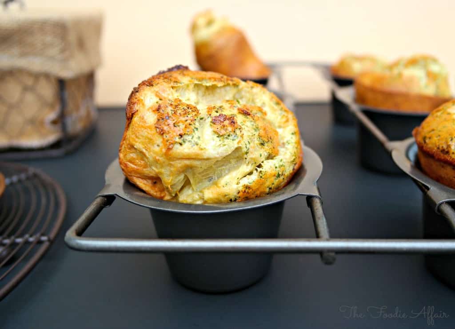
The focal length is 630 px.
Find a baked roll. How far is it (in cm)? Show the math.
Position in the image: (207, 138)
Edge pixels: (125, 130), (300, 149)
Size in the image = √((300 − 125)² + (149 − 130)²) = 176 px
Actual size ≈ 8.8 cm
Distance = focal length × actual size ÷ size in the image = 630 × 8.8 ÷ 176 = 31.5 cm
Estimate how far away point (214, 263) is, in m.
0.320
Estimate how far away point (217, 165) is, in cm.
31.3
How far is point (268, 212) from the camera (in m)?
0.316
